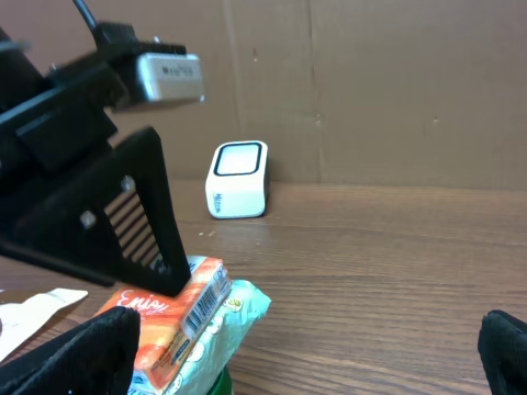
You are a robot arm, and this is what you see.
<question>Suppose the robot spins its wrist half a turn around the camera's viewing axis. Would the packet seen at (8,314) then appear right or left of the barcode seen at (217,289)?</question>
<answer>right</answer>
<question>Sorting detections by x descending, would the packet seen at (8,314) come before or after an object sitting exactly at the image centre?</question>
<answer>after</answer>
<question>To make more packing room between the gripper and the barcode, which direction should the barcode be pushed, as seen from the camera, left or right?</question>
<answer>left</answer>
